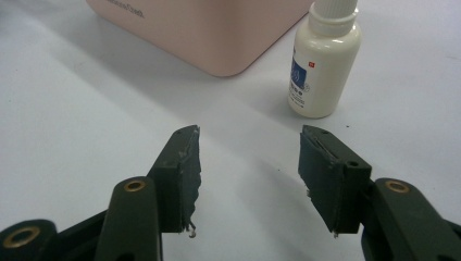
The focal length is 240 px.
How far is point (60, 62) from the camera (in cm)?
21.8
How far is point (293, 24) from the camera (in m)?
0.198
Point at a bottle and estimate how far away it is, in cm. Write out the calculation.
Position in the image: (323, 61)
Edges: (292, 54), (354, 61)
Span in pixels = sqrt((354 - 292)**2 + (61 - 54)**2) = 62 px
True span ~ 3.0 cm
Depth = focal length * true span / span in pixels = 240 * 3.0 / 62 = 11.6 cm
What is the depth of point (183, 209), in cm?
7.1
